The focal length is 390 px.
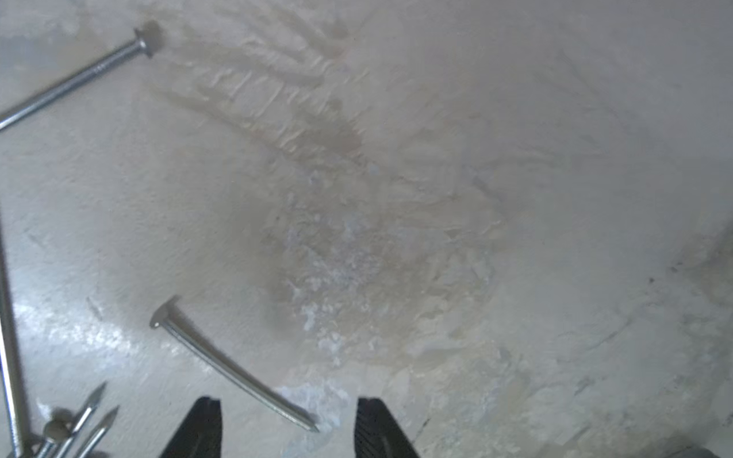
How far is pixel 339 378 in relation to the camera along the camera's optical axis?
0.148m

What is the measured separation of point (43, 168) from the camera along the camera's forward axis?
0.085 m

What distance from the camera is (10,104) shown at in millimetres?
79

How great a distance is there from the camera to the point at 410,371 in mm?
163

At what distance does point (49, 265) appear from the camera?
0.303 ft

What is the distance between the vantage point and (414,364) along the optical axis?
163mm

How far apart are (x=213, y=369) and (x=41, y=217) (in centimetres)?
6.8

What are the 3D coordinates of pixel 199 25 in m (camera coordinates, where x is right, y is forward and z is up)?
(-0.044, 0.094, 0.051)

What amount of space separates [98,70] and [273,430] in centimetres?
12.4

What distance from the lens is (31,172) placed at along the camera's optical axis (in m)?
0.084

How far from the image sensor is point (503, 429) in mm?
198

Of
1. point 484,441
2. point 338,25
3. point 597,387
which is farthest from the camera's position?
point 597,387

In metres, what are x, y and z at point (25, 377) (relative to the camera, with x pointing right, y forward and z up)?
(-0.098, 0.097, -0.041)

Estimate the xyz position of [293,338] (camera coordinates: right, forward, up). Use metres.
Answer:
(-0.026, 0.134, -0.035)

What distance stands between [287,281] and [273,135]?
0.045 metres

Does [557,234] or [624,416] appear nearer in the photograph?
[557,234]

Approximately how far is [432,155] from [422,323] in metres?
0.060

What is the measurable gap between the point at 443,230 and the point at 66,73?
12.7 cm

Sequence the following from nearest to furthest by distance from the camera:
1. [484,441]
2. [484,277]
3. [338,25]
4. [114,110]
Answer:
1. [114,110]
2. [338,25]
3. [484,277]
4. [484,441]

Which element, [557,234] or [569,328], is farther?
[569,328]

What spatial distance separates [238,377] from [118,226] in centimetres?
6.1

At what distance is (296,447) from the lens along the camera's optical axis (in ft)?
0.488

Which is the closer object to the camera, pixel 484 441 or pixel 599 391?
pixel 484 441
